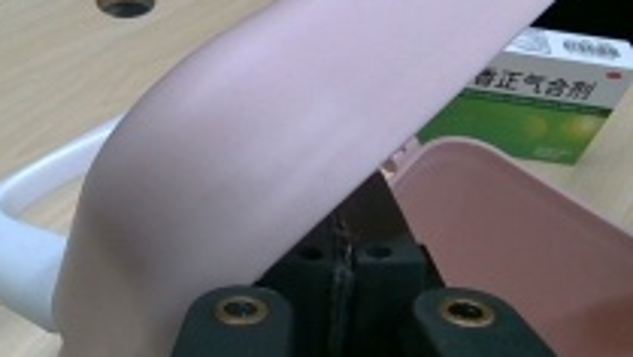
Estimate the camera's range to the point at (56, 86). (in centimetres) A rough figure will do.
approx. 46 cm
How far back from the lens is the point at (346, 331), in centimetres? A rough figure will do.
approx. 8 cm
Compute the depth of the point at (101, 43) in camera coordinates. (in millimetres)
approx. 503 mm
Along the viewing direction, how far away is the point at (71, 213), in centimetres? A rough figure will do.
approx. 39 cm
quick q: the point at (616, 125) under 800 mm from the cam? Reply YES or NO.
YES
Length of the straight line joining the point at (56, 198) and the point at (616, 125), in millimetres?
approx. 425 mm
